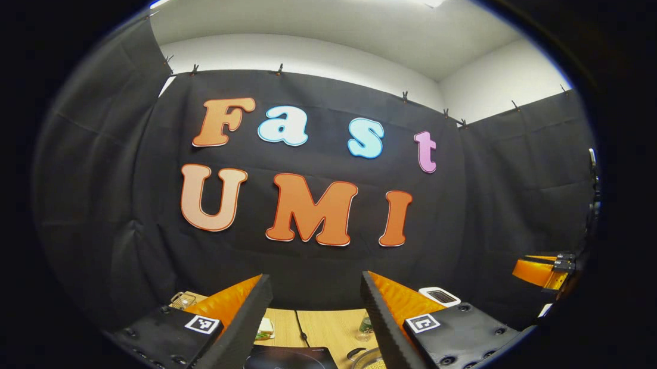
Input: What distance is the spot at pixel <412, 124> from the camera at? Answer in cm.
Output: 104.5 centimeters, roughly.
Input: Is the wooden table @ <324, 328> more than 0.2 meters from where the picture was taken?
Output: Yes.
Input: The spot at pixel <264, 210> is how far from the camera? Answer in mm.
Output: Roughly 718 millimeters.
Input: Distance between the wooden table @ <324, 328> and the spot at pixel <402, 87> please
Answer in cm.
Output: Close to 275.5 centimeters.
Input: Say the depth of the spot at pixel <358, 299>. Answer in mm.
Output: That's 724 millimeters.
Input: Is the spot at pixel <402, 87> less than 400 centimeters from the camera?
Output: Yes.
